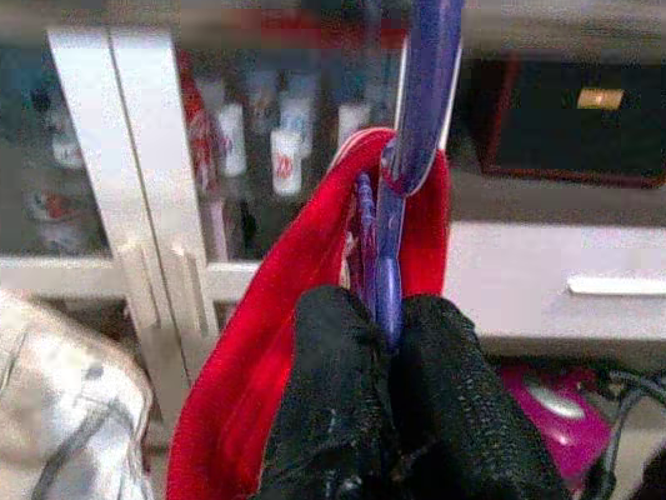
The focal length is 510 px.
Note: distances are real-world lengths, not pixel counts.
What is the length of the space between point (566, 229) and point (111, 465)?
587 mm

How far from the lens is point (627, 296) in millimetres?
697

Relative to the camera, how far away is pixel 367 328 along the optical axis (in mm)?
74

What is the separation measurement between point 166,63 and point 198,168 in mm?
141

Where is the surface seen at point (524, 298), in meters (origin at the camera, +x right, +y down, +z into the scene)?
(0.270, 0.068, 0.708)

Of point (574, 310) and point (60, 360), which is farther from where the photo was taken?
point (574, 310)

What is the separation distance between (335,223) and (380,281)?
0.160 ft

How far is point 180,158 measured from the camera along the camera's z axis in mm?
612

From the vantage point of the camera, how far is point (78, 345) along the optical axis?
267 mm

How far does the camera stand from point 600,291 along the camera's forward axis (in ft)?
2.256

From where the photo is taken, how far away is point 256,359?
122 mm

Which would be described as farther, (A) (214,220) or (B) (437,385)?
(A) (214,220)

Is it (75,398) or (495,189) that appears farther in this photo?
(495,189)

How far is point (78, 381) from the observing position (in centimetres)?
25.1

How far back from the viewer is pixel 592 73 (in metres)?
0.574

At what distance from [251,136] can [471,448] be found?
2.328 ft

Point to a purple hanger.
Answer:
(422, 88)

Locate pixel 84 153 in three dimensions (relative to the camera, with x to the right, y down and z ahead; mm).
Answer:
(-294, -114, 605)
